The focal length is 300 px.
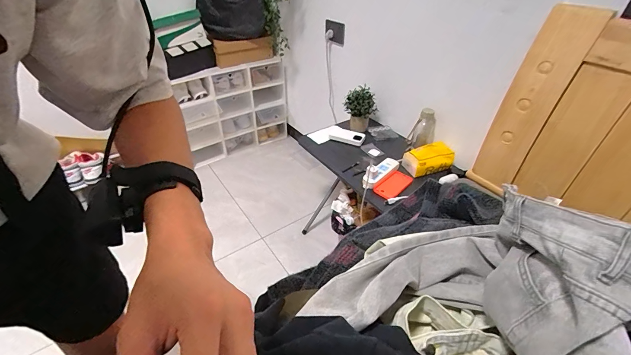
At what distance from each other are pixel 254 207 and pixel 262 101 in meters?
0.751

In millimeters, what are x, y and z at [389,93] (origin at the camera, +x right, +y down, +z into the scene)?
(333, -376, 1369)

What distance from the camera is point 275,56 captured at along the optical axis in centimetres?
184.2

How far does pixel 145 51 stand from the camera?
31.8cm

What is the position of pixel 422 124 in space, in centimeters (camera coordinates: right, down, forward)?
(39.6, -19.8, 112.8)

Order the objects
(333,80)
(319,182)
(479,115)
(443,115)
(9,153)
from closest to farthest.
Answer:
(9,153)
(479,115)
(443,115)
(333,80)
(319,182)

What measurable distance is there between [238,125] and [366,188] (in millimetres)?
1245

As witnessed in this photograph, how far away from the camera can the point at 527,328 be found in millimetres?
331

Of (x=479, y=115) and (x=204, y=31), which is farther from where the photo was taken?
(x=204, y=31)

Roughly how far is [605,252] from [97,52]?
488 millimetres

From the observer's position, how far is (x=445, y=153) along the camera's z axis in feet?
3.524

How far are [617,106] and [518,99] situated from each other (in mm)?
194

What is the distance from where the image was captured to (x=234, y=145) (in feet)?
6.806

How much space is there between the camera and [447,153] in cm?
107.5

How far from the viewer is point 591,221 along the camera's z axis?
0.302 m

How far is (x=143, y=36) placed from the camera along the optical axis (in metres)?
0.311

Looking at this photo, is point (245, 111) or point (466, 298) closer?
point (466, 298)

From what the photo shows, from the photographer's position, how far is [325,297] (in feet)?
1.384

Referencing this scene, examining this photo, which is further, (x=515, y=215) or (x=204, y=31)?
(x=204, y=31)

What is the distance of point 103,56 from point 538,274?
0.502 metres

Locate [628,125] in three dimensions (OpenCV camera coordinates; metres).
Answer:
(0.686, -0.114, 0.668)

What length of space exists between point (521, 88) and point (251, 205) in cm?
141.5

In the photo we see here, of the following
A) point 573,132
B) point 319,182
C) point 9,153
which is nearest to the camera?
point 9,153
